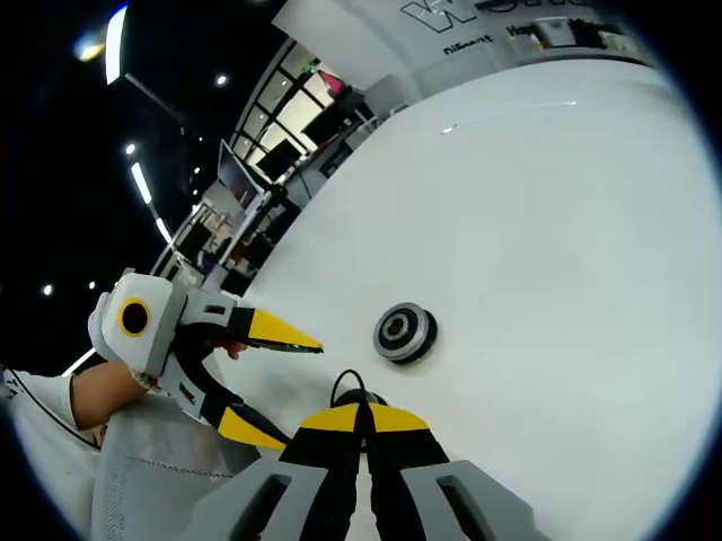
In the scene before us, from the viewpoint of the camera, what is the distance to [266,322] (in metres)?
0.134

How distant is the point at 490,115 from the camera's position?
0.300 metres

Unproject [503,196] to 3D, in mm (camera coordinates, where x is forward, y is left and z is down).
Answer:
(180, -128, -83)

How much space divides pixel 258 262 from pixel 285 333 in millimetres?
3681

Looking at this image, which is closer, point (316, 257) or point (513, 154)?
point (513, 154)

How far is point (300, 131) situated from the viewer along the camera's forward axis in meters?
3.027

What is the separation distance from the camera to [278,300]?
1.234ft

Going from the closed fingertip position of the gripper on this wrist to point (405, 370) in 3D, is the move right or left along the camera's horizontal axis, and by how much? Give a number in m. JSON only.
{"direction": "right", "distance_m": 0.024}

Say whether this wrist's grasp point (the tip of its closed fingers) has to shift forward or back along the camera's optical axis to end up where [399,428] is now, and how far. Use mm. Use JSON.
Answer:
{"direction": "back", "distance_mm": 49}

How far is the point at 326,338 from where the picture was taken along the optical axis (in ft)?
0.752

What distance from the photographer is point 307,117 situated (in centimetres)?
300.6

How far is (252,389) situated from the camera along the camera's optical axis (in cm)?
26.9

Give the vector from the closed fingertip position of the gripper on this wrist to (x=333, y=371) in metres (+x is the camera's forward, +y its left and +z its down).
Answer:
(0.070, 0.030, 0.011)

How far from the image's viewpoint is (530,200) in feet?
0.512

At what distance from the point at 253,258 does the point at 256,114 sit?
8.859ft

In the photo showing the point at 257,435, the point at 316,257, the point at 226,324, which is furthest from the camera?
the point at 316,257

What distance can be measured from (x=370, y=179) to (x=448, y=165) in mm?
196

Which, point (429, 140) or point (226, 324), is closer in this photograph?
point (226, 324)

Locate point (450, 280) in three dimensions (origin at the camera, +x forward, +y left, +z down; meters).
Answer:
(0.172, -0.065, -0.006)

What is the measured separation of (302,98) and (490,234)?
394.4cm

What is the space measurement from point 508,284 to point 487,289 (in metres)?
0.015

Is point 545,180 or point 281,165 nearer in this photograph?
point 545,180

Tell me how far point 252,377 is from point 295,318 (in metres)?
0.107

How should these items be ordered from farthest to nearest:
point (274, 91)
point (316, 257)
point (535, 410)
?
point (274, 91), point (316, 257), point (535, 410)

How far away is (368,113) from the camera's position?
1.971 metres

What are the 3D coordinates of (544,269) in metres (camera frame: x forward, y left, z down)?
(0.121, -0.116, -0.011)

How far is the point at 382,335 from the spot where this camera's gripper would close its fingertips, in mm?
45
